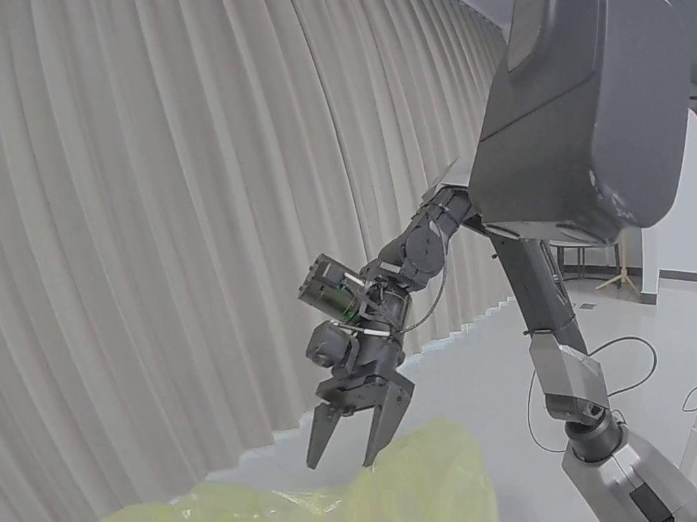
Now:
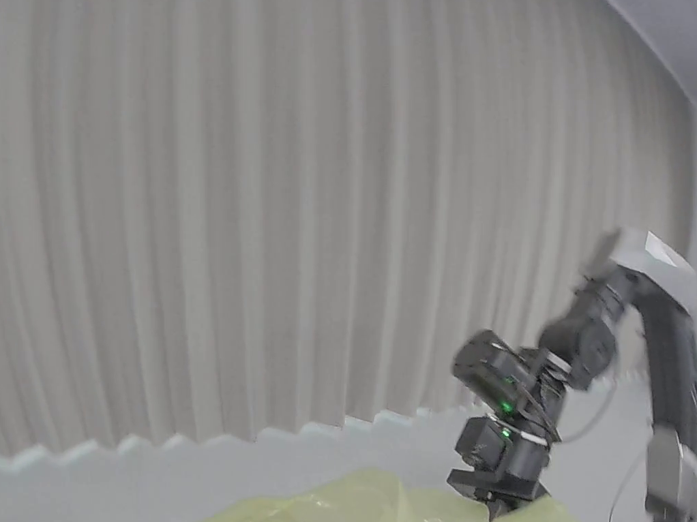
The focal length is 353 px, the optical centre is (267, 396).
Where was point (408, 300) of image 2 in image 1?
[286, 306]
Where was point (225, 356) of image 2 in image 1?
[140, 425]
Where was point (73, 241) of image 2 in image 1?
out of view
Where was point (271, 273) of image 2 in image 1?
[152, 332]
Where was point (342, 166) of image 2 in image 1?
[180, 210]
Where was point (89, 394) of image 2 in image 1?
[29, 511]
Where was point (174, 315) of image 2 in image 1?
[77, 406]
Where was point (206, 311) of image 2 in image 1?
[106, 391]
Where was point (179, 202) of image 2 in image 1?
[41, 300]
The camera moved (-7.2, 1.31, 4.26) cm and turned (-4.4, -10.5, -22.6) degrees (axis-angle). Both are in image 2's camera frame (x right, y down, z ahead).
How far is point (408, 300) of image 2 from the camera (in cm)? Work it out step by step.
In image 1: (286, 306)
Lens distortion: too large to triangulate
Estimated depth: about 140.1 cm
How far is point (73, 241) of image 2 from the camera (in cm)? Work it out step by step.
In image 1: out of view, so can't triangulate
Estimated depth: about 101.0 cm
